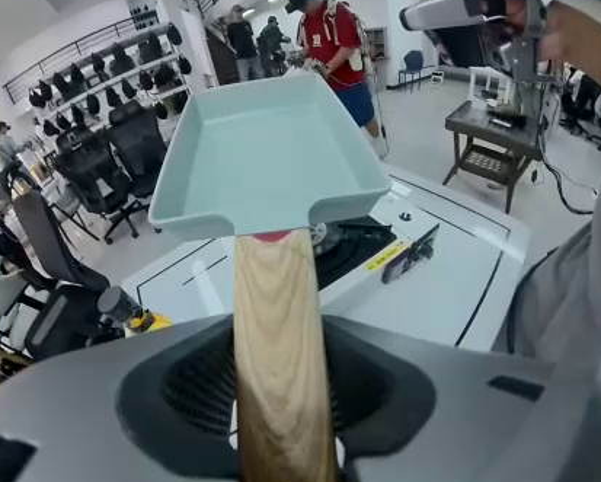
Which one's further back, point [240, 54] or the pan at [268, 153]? point [240, 54]
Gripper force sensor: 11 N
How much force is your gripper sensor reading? My gripper force sensor is reading 11 N.
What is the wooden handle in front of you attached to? A pale green tray-like pan
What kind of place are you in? You are in a busy indoor workspace or lab with white walls and a light floor.
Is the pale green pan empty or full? The pale green pan is empty.
